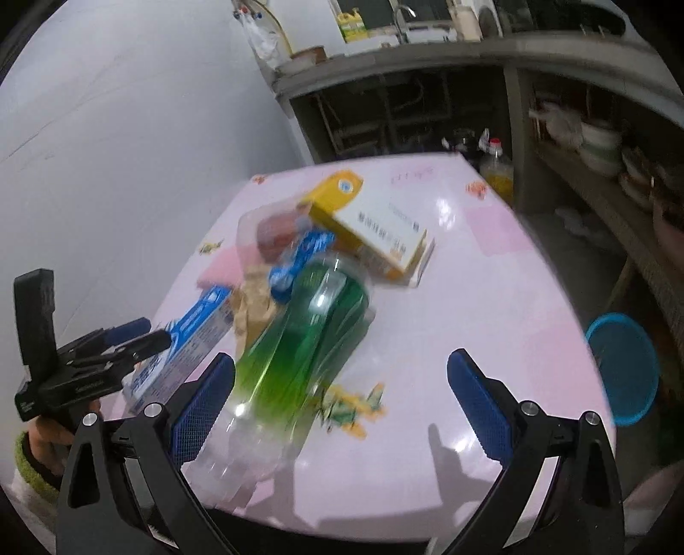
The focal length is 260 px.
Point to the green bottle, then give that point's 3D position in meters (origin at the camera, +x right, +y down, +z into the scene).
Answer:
(307, 332), at (-0.024, 0.038, 0.193)

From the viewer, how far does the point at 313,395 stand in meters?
0.195

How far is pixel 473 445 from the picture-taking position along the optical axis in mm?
139

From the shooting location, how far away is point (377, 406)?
0.187m

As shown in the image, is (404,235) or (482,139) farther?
(482,139)

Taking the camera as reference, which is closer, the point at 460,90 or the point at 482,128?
the point at 460,90

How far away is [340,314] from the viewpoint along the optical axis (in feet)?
0.678

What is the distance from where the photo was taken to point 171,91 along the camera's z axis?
0.424 metres

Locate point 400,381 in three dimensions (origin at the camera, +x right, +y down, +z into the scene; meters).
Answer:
(0.050, 0.079, 0.197)

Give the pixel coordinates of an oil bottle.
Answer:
(496, 171)

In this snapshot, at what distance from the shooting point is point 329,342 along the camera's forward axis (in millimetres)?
200

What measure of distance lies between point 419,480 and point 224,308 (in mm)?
269

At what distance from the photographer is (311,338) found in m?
0.191

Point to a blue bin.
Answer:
(623, 366)

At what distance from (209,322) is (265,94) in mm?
1051

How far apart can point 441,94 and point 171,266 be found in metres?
1.425

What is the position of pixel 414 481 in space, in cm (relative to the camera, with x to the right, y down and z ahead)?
(5.1, 13.7, 13.6)

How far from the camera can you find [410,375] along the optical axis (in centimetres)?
19.8

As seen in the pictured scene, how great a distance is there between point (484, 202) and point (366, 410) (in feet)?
1.047

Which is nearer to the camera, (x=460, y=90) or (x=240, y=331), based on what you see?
(x=240, y=331)
